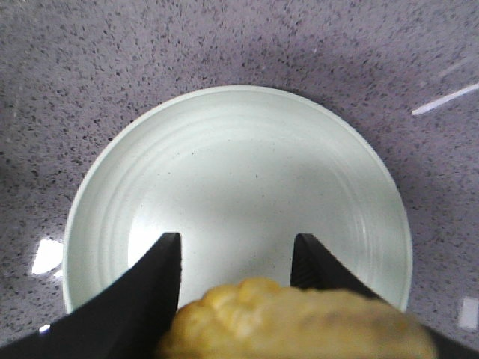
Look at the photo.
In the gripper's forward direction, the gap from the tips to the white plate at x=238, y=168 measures 12.5 cm.
